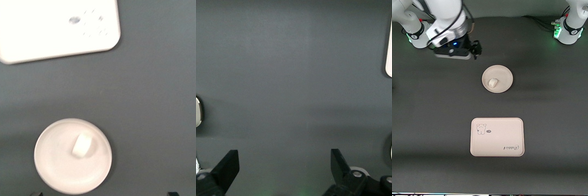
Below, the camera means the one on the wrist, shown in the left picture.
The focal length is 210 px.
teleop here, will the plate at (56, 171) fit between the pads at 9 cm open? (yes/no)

No

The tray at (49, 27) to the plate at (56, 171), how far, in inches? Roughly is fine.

Approximately 14 in.

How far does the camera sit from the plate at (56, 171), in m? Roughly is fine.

0.56 m, roughly.

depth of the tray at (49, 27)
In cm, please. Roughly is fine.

The depth is 50 cm.

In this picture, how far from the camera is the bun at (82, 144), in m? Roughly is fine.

It's 0.51 m away.

